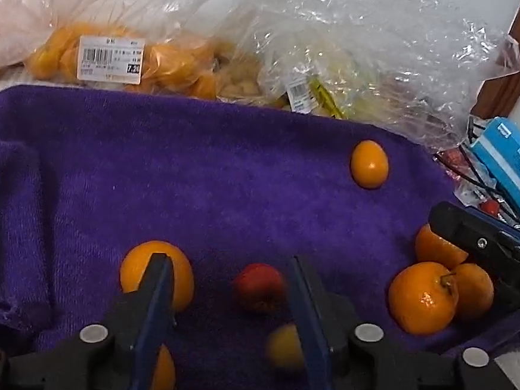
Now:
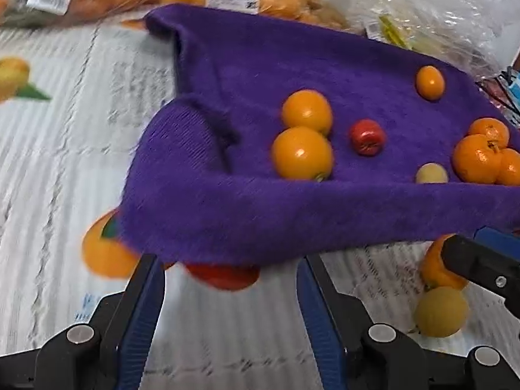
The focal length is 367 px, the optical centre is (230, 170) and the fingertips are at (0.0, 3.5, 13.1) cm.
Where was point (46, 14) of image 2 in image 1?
out of view
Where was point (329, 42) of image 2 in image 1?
[228, 122]
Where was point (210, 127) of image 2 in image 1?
out of view
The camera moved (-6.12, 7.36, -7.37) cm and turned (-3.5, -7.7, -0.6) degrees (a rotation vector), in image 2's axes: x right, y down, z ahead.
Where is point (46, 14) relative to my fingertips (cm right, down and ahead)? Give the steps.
In image 1: out of view, so can't triangulate
Depth by eye ≈ 26.6 cm
Right of the camera ≈ -15.9 cm
Down from the camera ≈ -13.4 cm
Offset = (right, down, depth) - fingertips = (-15.9, -13.4, 26.6) - (0.0, 3.5, 13.1) = (-15.9, -16.9, 13.5) cm
Would closing now pinch that exact spot? no
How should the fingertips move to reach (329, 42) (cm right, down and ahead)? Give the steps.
In image 1: (228, 122)
Lens distortion: too large to triangulate
Depth by eye ≈ 32.6 cm
Right of the camera ≈ 9.4 cm
Down from the camera ≈ -12.3 cm
Offset = (right, down, depth) - fingertips = (9.4, -12.3, 32.6) - (0.0, 3.5, 13.1) = (9.4, -15.8, 19.5) cm
Would closing now pinch that exact spot? no
